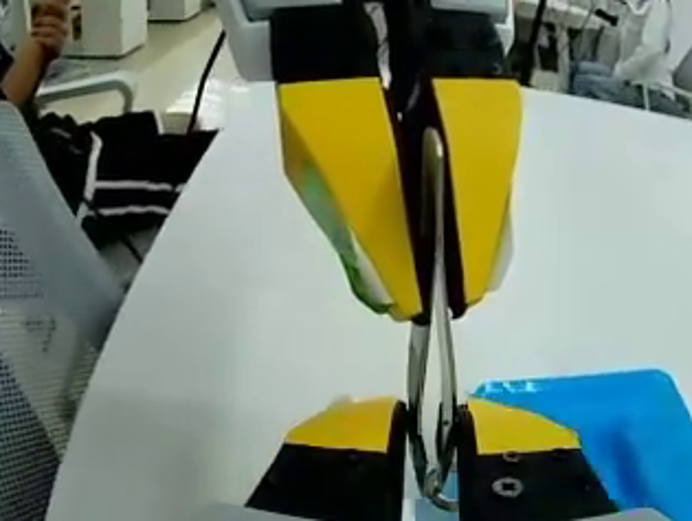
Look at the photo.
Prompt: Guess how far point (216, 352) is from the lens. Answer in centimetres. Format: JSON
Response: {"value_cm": 28.5}

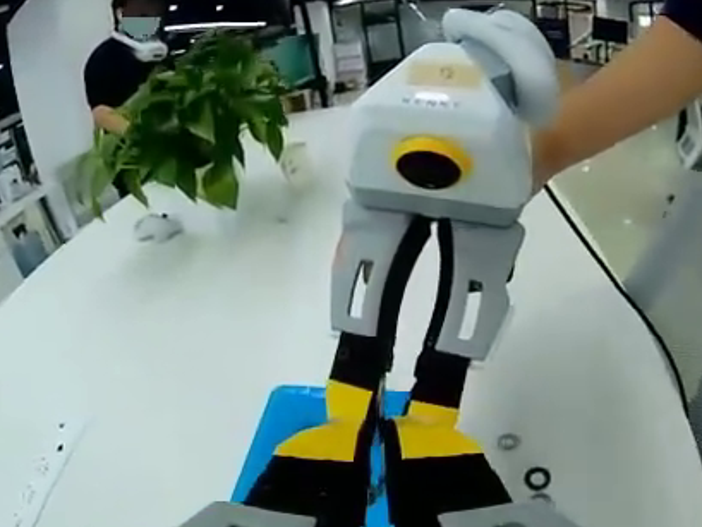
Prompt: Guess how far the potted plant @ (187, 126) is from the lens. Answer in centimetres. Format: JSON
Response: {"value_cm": 43.2}

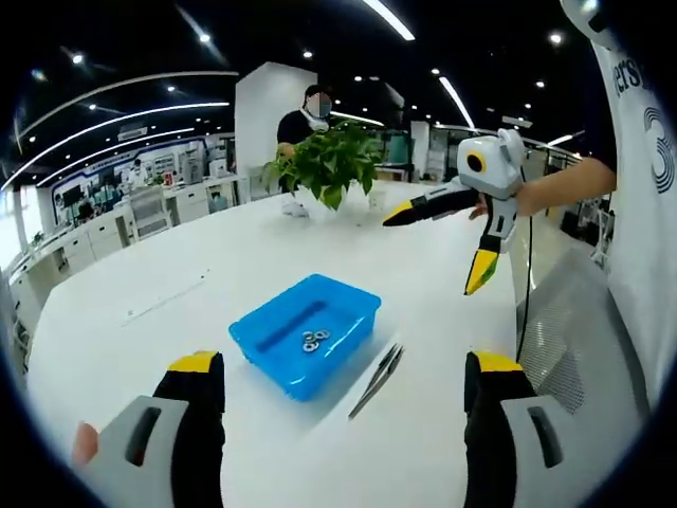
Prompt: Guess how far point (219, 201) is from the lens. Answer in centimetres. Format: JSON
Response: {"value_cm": 336.1}

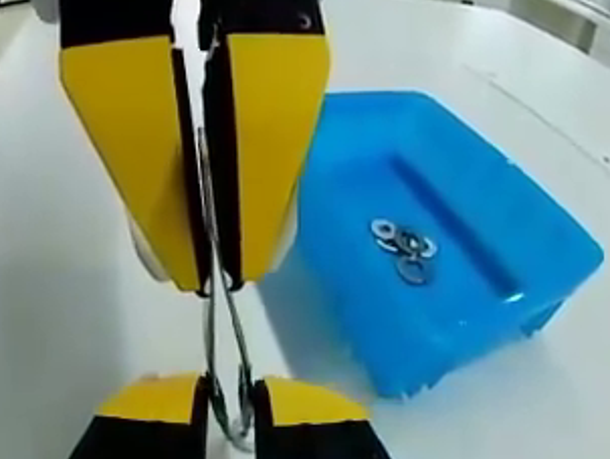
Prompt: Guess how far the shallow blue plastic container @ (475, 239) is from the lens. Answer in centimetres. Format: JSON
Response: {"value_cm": 24.1}

